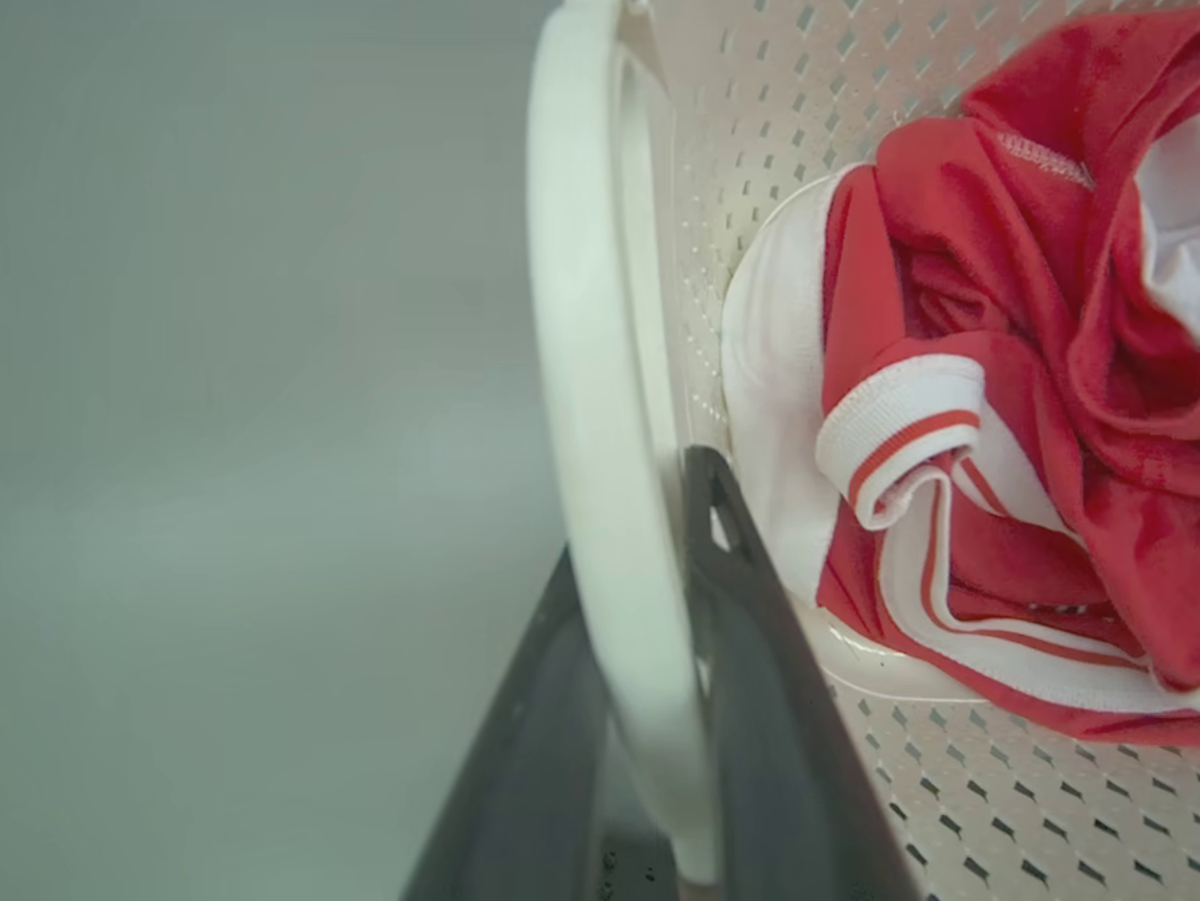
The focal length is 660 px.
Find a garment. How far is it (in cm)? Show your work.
Position in the image: (1130, 318)
Endpoints: (1119, 16), (1119, 737)
Span in the image = 737 - 16 = 721 px
Real span ≈ 19.1 cm
Distance from the camera = focal length × real span / span in the image = 660 × 19.1 / 721 = 17.5 cm
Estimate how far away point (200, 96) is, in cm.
35.5
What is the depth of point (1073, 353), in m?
0.160
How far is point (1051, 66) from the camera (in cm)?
17.1
